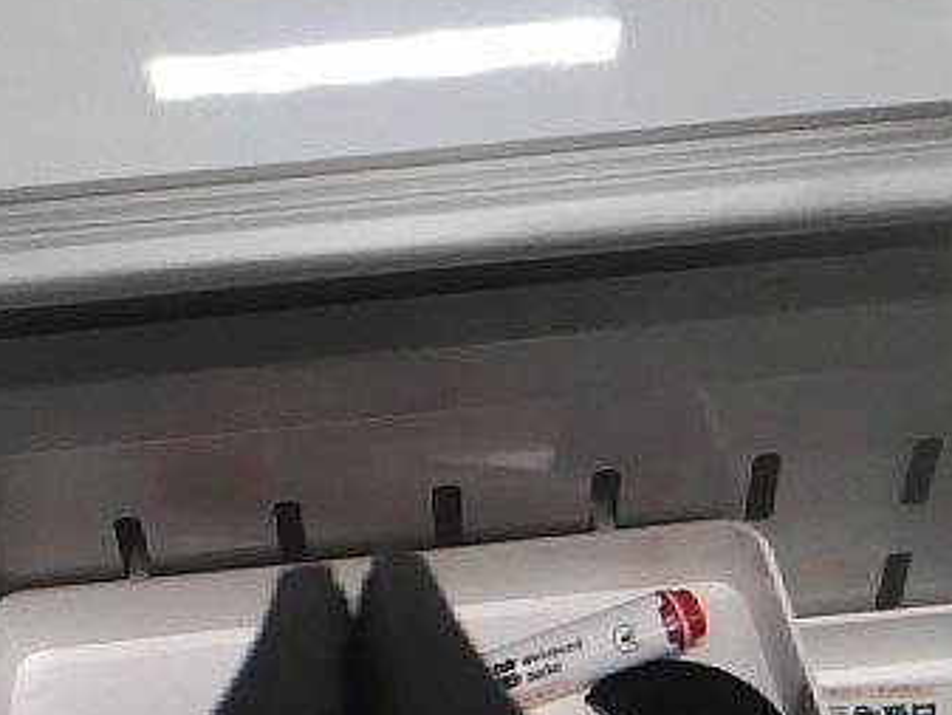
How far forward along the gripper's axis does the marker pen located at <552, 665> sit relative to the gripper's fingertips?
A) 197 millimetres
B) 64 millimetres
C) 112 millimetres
A)
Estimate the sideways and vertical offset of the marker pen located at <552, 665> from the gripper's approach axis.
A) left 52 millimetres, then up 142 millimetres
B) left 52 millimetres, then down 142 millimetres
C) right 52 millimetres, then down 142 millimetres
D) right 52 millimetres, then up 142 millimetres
C)
